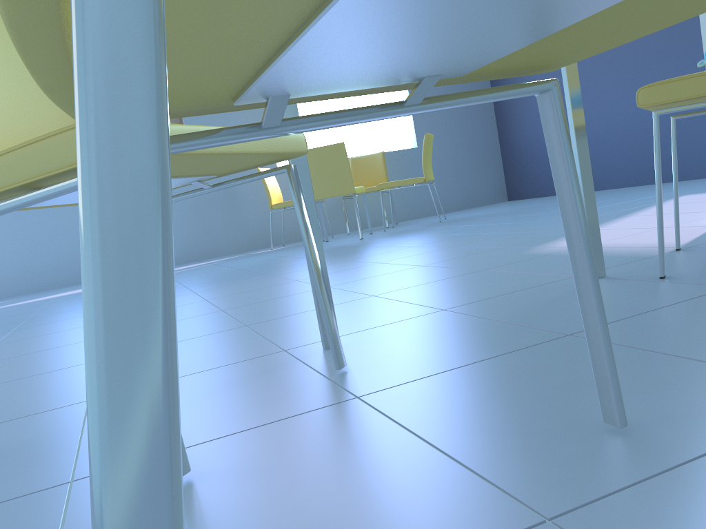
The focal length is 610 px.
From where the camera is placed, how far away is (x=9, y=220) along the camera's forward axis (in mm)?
4928

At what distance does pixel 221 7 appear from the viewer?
0.22m

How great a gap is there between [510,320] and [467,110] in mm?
5639

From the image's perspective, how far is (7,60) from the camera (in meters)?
0.96

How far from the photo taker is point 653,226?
2.09m

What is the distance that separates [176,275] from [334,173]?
1.30 metres

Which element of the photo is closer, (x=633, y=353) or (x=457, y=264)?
(x=633, y=353)

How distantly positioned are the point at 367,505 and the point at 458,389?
0.28 m

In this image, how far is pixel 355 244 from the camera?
3893 mm

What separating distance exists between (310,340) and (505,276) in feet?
2.03

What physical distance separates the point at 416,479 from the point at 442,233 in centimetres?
307

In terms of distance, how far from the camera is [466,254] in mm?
2254

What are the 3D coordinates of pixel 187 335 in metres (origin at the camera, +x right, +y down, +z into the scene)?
(-0.42, 0.18, 1.55)

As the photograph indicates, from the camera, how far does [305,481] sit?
0.58m

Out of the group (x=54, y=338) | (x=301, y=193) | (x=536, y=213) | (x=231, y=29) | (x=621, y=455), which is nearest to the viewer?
(x=231, y=29)

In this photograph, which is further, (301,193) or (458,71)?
(301,193)

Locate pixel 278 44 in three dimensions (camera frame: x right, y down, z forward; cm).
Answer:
(-3, -10, 29)

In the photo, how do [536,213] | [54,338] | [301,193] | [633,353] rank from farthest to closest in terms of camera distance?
[536,213] > [54,338] > [301,193] > [633,353]

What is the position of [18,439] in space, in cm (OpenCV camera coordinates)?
(-49, 26, 89)

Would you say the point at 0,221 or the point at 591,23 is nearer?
the point at 591,23

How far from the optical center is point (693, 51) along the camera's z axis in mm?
4264

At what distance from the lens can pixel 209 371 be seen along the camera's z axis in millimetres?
1109

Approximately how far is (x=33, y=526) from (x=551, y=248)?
173 cm
